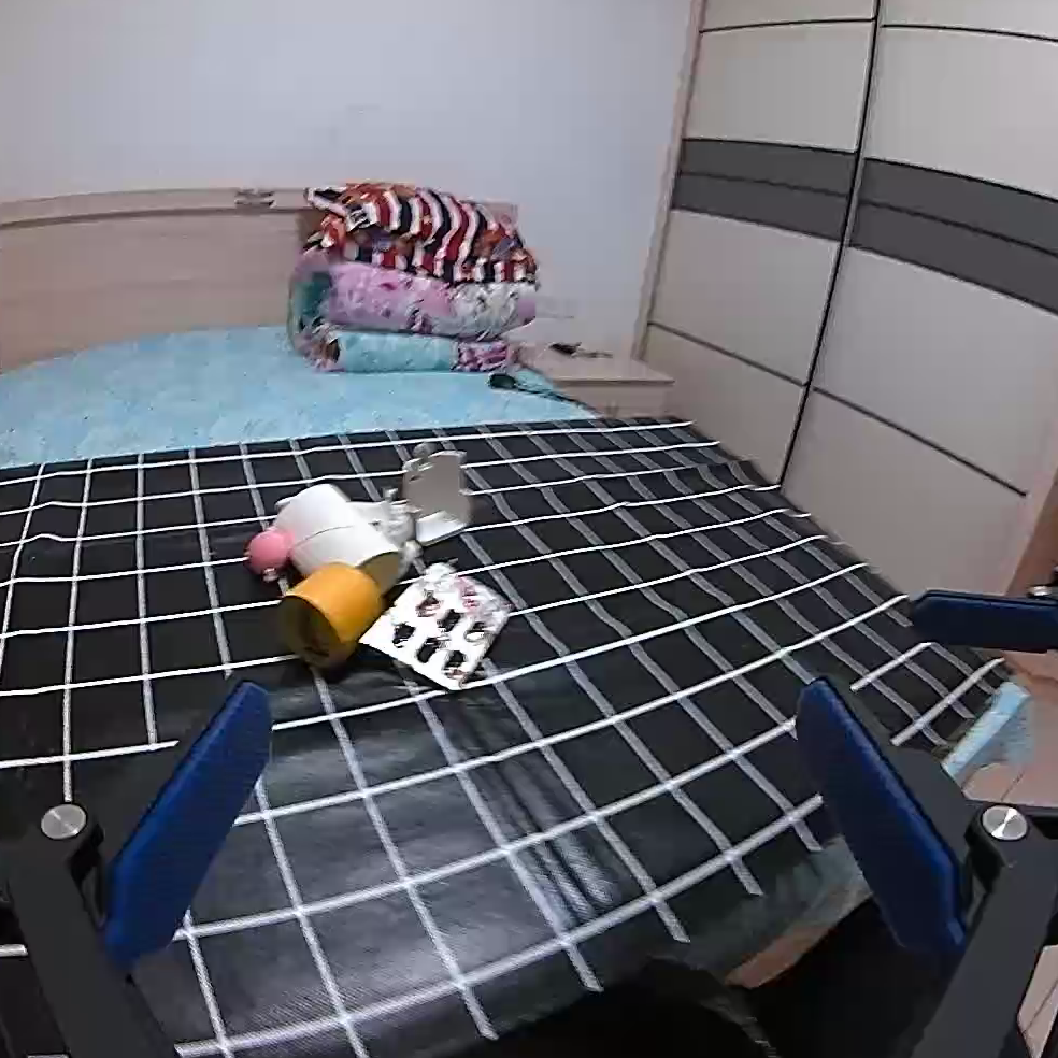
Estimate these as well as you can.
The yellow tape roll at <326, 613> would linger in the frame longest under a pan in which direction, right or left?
Left
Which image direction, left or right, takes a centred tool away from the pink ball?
Right
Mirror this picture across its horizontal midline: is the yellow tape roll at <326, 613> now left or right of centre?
Left
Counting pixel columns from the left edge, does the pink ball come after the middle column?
No
